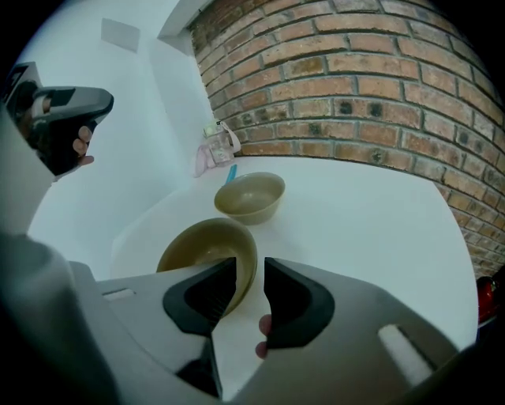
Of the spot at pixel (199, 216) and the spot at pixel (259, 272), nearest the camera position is the spot at pixel (259, 272).
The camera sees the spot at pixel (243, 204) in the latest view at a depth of 23.0 cm.
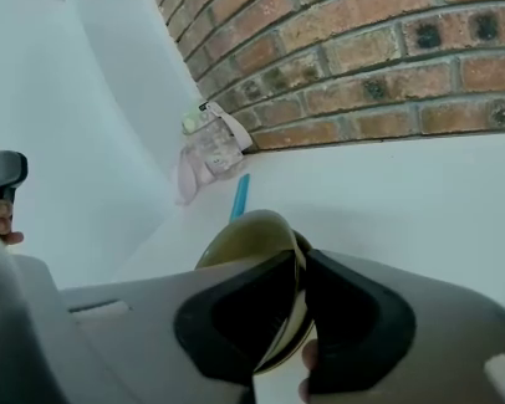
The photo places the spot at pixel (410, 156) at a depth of 19.4 cm.
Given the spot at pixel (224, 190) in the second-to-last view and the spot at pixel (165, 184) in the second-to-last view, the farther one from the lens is the spot at pixel (165, 184) in the second-to-last view.
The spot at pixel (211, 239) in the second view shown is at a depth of 31.1 cm.
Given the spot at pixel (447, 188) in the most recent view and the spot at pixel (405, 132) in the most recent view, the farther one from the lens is the spot at pixel (405, 132) in the most recent view.
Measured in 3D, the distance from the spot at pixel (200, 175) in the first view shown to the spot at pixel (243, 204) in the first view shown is 33.3 cm.
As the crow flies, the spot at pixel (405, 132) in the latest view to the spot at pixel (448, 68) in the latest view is 11.7 cm.
